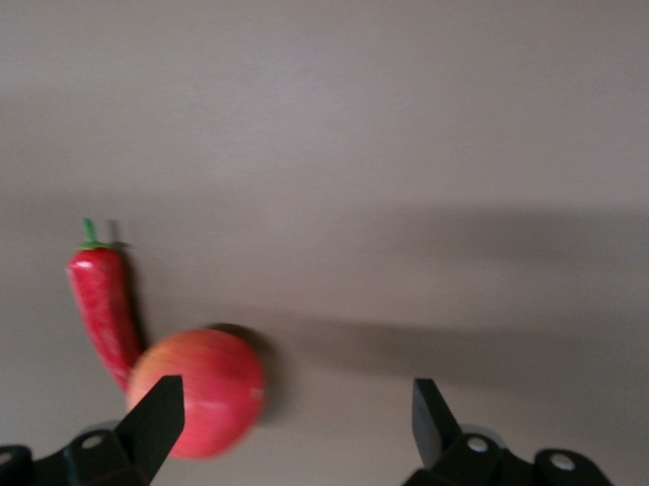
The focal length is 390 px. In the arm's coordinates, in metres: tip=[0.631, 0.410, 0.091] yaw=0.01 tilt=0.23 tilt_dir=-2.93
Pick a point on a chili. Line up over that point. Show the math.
Chili: pixel (102, 305)
Spot straight below the gripper: (342, 313)
Offset right in the image ≈ -0.162 m
Offset up in the image ≈ 0.003 m
Image right, in the arm's axes = (cos(yaw), sin(yaw)) = (cos(0.01), sin(0.01)) = (1.000, 0.010)
Image up, in the arm's axes = (-sin(yaw), cos(yaw)) = (-0.010, 1.000)
Move = offset right × image right + offset up × image up = -0.162 × (1.000, 0.010) + 0.003 × (-0.010, 1.000) = (-0.162, 0.001) m
Goal = tip + move = (0.631, 0.410) + (-0.162, 0.001) = (0.469, 0.411) m
Length of the move = √((-0.162)² + 0.001²) = 0.162 m
Already lined up (within 0.02 m)? 0.162 ≥ 0.02, so no
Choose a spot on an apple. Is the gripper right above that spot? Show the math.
Apple: pixel (198, 389)
Spot straight below the gripper: (342, 313)
Offset right in the image ≈ -0.070 m
Offset up in the image ≈ -0.028 m
Image right, in the arm's axes = (cos(yaw), sin(yaw)) = (cos(0.01), sin(0.01)) = (1.000, 0.010)
Image up, in the arm's axes = (-sin(yaw), cos(yaw)) = (-0.010, 1.000)
Move = offset right × image right + offset up × image up = -0.070 × (1.000, 0.010) + (-0.028) × (-0.010, 1.000) = (-0.070, -0.029) m
Goal = tip + move = (0.631, 0.410) + (-0.070, -0.029) = (0.561, 0.381) m
Length of the move = √((-0.070)² + (-0.029)²) = 0.076 m
Lined up (within 0.02 m)? 0.076 ≥ 0.02, so no
